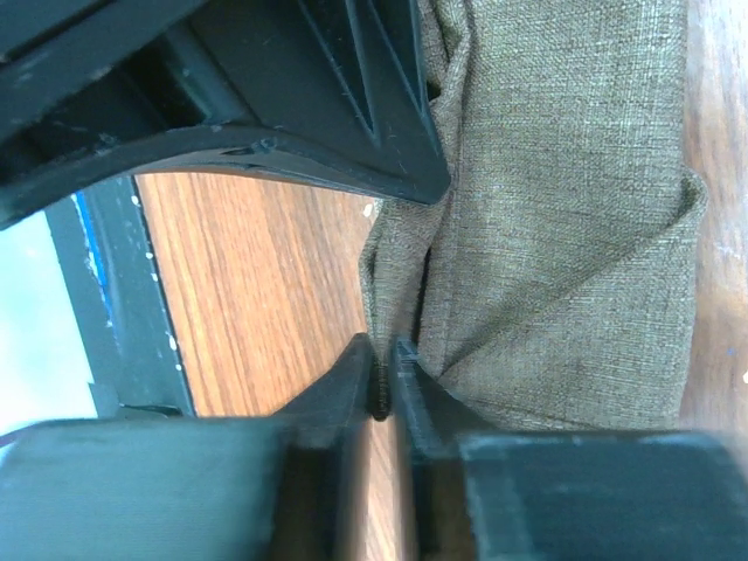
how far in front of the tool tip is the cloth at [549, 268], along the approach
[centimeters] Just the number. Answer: 1.6
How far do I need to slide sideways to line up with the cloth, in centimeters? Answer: right: 5.4
